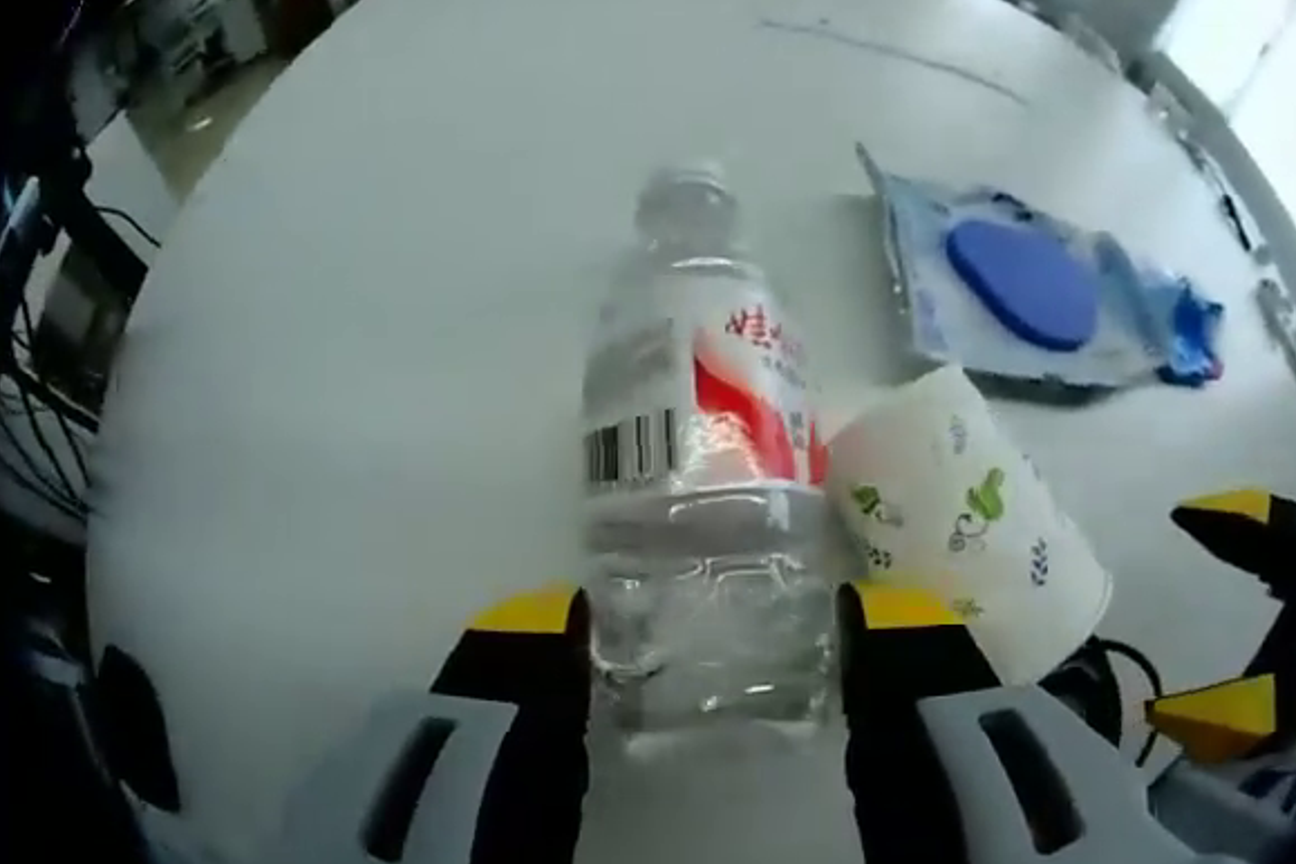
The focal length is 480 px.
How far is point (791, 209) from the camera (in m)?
0.205
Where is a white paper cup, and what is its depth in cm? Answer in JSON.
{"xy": [950, 513], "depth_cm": 10.2}
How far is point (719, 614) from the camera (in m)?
0.085
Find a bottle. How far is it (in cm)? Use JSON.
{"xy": [706, 457], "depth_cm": 9.4}
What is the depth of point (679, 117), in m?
0.225
